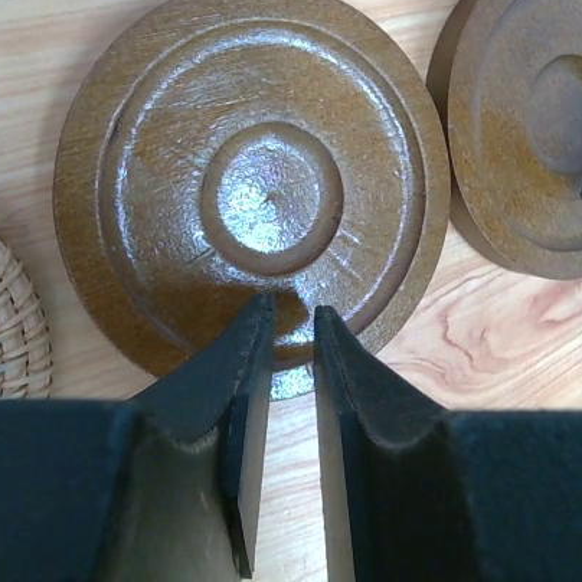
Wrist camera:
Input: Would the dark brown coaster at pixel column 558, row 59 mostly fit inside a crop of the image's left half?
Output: no
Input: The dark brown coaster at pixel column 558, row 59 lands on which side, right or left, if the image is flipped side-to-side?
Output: left
